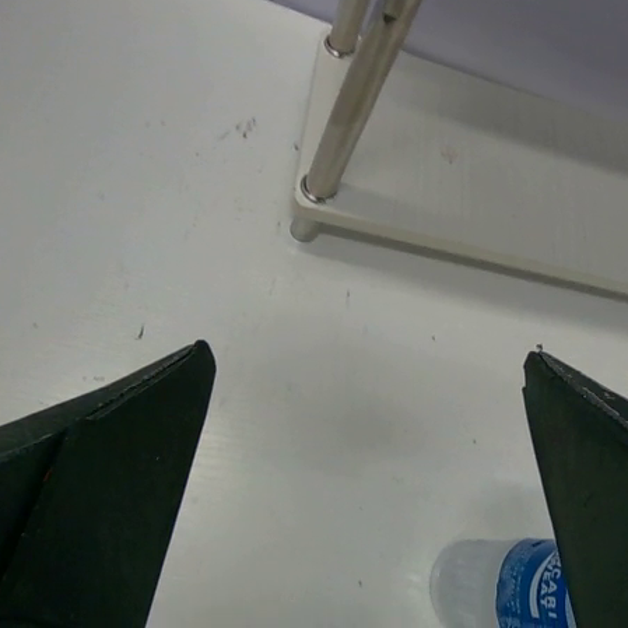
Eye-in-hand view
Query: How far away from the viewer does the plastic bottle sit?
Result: roughly 33.5cm
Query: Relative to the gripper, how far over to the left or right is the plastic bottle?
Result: right 6.8cm
